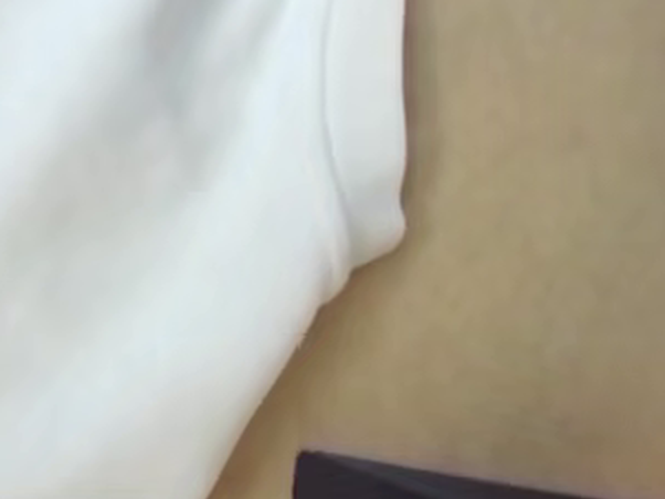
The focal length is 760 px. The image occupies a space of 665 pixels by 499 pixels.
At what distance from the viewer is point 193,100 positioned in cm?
18.1

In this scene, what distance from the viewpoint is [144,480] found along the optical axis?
0.165 metres

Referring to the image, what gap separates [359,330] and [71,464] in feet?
0.280

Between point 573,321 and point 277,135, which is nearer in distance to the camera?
point 277,135

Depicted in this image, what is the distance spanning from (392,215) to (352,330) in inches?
1.30

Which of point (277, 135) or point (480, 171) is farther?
point (480, 171)

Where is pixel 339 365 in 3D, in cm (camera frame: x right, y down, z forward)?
(0.2, 3.1, 20.5)

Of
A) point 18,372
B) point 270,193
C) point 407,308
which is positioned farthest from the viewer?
point 407,308

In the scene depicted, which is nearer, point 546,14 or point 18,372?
point 18,372

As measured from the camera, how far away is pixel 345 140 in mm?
190

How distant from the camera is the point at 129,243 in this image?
175 millimetres

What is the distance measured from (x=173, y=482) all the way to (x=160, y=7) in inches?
4.55

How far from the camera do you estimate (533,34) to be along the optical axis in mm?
236

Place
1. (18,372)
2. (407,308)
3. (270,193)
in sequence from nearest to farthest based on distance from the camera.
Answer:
(18,372) → (270,193) → (407,308)

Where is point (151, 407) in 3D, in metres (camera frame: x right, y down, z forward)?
(-0.040, 0.036, 0.165)

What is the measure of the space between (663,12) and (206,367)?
20.9 centimetres

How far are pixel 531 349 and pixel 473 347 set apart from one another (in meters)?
0.019

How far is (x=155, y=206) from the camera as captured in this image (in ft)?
0.583

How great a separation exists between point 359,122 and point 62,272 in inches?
3.25

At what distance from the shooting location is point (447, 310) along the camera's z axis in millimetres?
215

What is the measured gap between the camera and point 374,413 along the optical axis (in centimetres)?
20.6

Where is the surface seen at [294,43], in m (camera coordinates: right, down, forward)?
(-0.008, -0.052, 0.189)

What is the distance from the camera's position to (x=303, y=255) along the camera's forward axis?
180 millimetres
